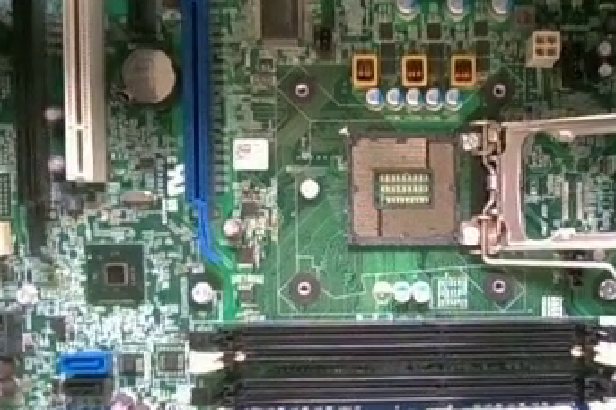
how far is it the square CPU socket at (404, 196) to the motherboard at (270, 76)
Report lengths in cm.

6.8 centimeters

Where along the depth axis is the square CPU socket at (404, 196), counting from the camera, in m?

0.272 meters

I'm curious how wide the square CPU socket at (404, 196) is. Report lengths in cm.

4.0 centimeters

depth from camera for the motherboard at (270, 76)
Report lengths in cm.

26.8 centimeters

